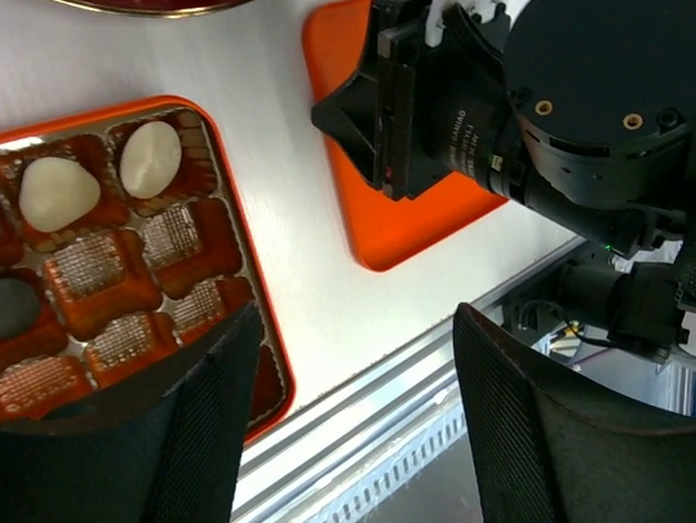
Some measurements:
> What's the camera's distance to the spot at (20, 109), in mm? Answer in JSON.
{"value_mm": 237}
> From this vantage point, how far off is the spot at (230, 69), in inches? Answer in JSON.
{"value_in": 11.4}
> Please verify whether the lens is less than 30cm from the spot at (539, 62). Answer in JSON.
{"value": true}
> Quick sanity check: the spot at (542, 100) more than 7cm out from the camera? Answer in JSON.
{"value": true}
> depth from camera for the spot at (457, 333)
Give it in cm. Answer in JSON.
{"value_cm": 13.8}
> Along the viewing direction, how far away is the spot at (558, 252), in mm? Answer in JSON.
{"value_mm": 535}
